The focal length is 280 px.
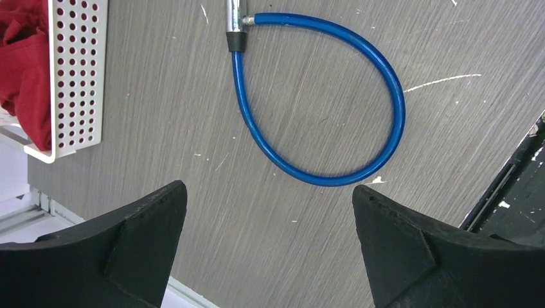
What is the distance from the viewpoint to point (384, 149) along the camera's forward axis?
306 millimetres

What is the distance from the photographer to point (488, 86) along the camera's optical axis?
0.264 m

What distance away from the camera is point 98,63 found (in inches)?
16.07

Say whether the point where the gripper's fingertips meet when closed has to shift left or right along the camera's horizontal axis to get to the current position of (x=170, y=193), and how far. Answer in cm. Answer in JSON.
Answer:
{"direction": "left", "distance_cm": 4.3}

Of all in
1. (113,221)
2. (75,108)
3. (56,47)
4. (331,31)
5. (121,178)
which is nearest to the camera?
(113,221)

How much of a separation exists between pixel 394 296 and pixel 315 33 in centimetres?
28.0

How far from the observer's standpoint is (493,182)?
0.926 feet

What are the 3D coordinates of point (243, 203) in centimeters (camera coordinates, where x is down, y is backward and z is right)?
(6.8, -39.6, -4.0)

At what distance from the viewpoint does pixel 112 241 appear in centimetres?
8.0

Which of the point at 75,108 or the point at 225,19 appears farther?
the point at 75,108

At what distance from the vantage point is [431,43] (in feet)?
0.890

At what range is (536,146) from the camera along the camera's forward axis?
263mm

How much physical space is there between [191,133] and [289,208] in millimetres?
174

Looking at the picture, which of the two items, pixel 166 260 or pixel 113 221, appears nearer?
pixel 113 221

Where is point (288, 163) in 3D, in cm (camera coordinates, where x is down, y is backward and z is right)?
(1.0, -35.1, 2.0)

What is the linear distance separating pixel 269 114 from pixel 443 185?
0.697 ft

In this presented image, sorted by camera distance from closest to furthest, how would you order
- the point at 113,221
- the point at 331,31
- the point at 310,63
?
the point at 113,221, the point at 331,31, the point at 310,63

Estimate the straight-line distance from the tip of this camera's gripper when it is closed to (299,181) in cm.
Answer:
21.2

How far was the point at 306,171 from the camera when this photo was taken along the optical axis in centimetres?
35.1

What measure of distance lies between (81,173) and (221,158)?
30.4 cm

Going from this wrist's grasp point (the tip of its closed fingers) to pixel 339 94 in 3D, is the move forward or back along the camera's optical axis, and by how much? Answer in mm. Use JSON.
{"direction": "forward", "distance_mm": 164}

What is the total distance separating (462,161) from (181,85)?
35.3 cm

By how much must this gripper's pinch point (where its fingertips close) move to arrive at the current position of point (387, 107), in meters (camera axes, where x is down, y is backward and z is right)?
(-0.070, -0.150, 0.127)

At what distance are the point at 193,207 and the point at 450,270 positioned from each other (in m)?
0.404

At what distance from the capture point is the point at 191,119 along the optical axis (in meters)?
0.392

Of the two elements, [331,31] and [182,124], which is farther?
[182,124]

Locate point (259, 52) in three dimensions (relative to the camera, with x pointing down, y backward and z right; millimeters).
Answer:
(-124, -334, -15)
